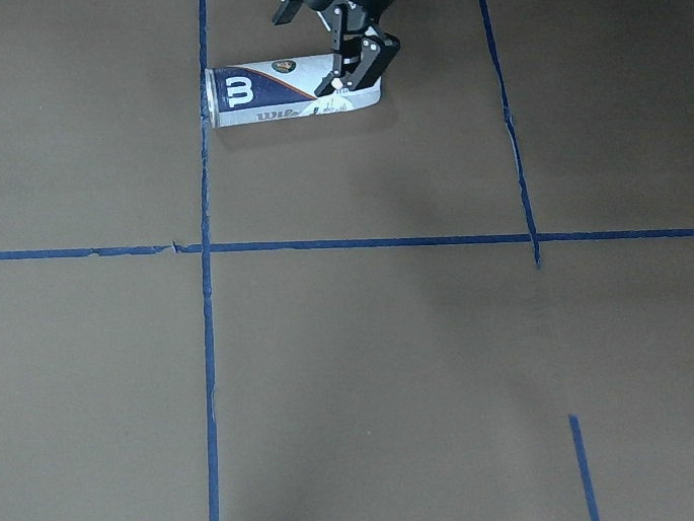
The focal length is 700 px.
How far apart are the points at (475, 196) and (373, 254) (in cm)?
15.7
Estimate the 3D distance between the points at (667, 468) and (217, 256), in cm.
54.1
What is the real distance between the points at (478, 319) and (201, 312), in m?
0.322
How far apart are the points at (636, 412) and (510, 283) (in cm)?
18.9
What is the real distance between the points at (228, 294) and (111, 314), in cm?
13.5
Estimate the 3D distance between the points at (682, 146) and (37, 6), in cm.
88.4
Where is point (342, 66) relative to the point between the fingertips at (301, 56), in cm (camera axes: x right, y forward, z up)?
3.4, -6.2, -1.9
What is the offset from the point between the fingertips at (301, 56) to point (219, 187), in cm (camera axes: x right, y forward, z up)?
-9.1, 15.7, -13.7
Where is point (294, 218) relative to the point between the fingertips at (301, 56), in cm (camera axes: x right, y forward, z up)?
0.1, 14.7, -17.5
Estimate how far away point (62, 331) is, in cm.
78.5
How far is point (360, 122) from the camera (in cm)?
91.6
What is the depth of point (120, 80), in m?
0.917
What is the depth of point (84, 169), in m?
0.868
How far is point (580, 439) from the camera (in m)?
0.761
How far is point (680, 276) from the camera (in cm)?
84.8
